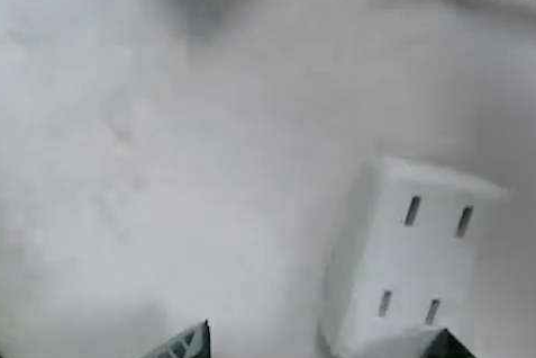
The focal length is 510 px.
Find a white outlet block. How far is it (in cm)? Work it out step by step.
Pixel: (399, 274)
Opposite edges: (339, 240), (466, 291)
Apparent size = √((466 - 339)² + (291 - 240)²) = 137 px
True size ≈ 3.3 cm
Depth = focal length · true size / apparent size = 510 · 3.3 / 137 = 12.3 cm
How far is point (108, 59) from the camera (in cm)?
11.9
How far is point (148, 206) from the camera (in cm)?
13.0
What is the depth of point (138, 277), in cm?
13.6
